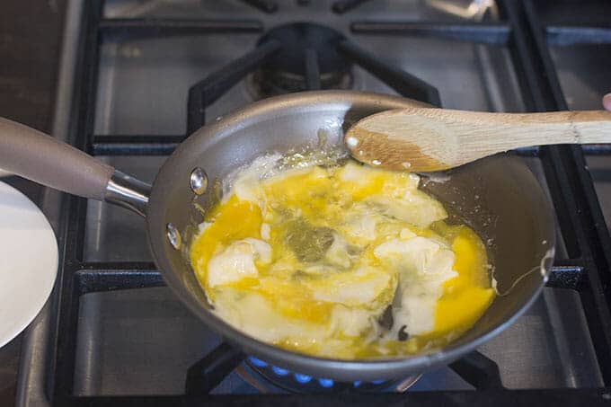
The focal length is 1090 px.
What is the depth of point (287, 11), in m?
0.75
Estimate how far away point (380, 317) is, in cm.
53.7
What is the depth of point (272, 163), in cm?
59.9
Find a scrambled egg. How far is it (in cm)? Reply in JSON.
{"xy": [339, 262], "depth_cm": 56.1}
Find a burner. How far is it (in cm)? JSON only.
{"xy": [320, 383], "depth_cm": 53.0}
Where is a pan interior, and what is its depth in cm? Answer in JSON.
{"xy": [310, 124], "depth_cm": 58.9}
